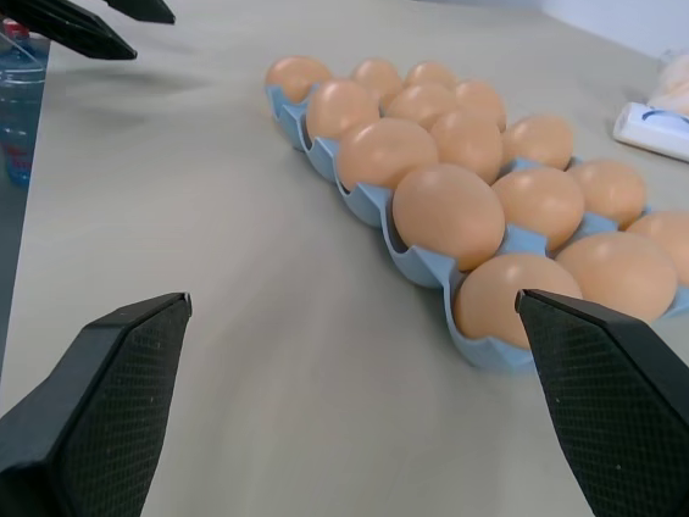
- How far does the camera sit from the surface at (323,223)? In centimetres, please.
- Its depth is about 25.5 cm.
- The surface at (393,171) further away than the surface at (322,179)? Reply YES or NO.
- NO
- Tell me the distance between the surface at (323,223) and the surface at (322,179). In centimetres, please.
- approx 4.6 cm
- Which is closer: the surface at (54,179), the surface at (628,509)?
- It's the surface at (628,509).
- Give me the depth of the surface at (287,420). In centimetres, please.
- Roughly 15.7 cm from the viewpoint.
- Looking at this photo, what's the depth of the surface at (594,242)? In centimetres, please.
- 20.4 cm or so.
